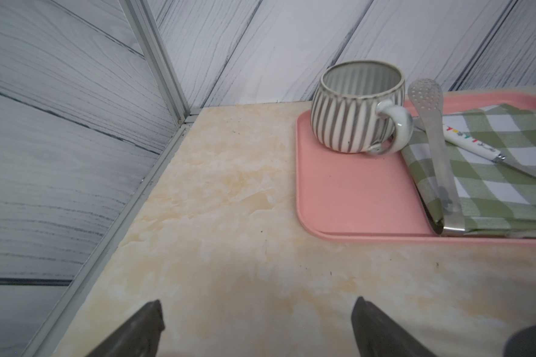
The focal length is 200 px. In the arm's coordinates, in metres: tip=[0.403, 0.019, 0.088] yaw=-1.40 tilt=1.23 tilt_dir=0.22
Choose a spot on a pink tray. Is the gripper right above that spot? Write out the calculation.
Pink tray: pixel (357, 196)
Spot straight below the gripper: (266, 341)
Gap right in the image ≈ 0.103 m
Gap up in the image ≈ 0.117 m
Image right, in the arm's axes = (cos(yaw), sin(yaw)) = (cos(-1.40), sin(-1.40)) = (0.170, -0.985)
Image up, in the arm's axes = (-sin(yaw), cos(yaw)) = (0.985, 0.170)
Move = gap right × image right + gap up × image up = 0.103 × (0.170, -0.985) + 0.117 × (0.985, 0.170) = (0.133, -0.082) m
Goal = tip + move = (0.403, 0.019) + (0.133, -0.082) = (0.536, -0.063) m
Distance to move = √(0.133² + (-0.082)²) = 0.156 m
Lined up (within 0.02 m)? 0.156 ≥ 0.02, so no
